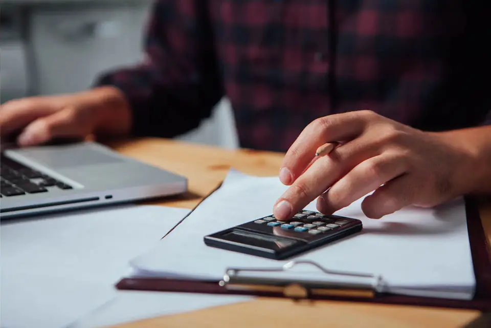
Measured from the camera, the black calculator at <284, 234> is 623 millimeters away.
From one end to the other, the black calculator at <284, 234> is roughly 105 millimeters.
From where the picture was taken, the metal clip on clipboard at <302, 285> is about 557 millimeters away.
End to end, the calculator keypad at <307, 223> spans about 67 millimeters.
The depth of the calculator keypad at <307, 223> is 654 millimeters.
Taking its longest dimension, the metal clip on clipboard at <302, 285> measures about 95 millimeters.
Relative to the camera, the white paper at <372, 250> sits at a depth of 611 millimeters.
